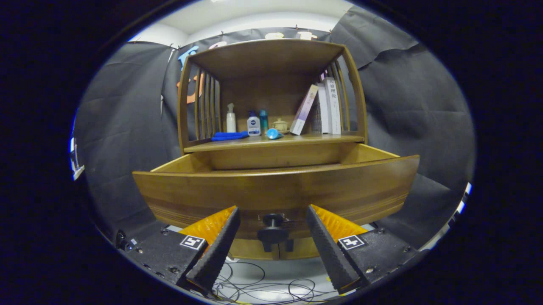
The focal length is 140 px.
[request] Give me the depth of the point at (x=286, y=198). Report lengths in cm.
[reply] 14.6
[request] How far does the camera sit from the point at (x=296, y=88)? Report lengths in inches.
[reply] 25.6
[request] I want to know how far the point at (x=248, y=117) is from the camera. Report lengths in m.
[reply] 0.684
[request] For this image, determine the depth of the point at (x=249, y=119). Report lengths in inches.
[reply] 25.2
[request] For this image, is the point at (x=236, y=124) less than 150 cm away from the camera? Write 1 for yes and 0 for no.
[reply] 1
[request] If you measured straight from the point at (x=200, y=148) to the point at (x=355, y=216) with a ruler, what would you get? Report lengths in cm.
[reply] 41.4
